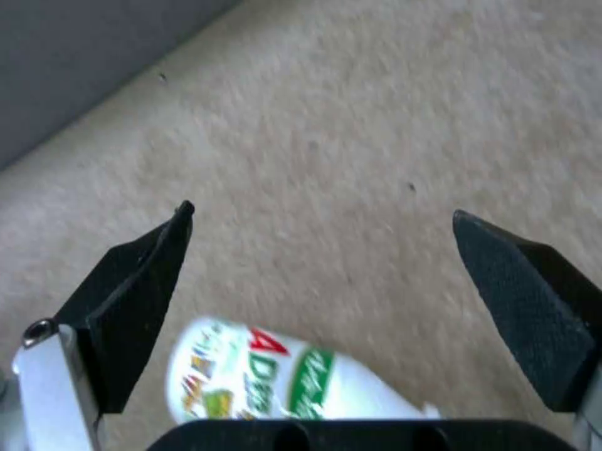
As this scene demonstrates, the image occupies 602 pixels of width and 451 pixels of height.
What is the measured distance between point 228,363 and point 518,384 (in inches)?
6.14

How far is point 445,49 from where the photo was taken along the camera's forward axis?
0.28 m

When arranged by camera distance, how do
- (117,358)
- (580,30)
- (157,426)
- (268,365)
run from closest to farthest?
(117,358), (268,365), (157,426), (580,30)

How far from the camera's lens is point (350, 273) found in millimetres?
211

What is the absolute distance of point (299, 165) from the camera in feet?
0.86

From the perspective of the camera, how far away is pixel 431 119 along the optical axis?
0.25 metres

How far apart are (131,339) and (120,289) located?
0.01m

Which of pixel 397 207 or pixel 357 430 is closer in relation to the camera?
pixel 357 430

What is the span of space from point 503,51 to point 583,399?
269 millimetres

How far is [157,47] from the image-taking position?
38.2 centimetres

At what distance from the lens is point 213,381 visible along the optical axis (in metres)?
0.15

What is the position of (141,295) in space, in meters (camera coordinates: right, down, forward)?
(-0.045, 0.015, 0.086)

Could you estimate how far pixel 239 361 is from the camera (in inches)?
5.96

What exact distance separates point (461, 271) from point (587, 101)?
14.7 cm

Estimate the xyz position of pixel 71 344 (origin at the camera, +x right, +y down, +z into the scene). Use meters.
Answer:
(-0.052, 0.020, 0.067)

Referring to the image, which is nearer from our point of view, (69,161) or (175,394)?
(175,394)

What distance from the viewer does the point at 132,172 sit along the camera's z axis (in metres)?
0.31

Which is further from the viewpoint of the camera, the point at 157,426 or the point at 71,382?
the point at 157,426

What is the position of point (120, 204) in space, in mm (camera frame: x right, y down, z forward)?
(-178, -15, 296)

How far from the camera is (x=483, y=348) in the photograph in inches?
6.81

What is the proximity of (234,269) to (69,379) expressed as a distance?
6.82 inches

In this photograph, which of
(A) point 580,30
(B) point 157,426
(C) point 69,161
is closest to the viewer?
(B) point 157,426

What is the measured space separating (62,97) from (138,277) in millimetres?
380
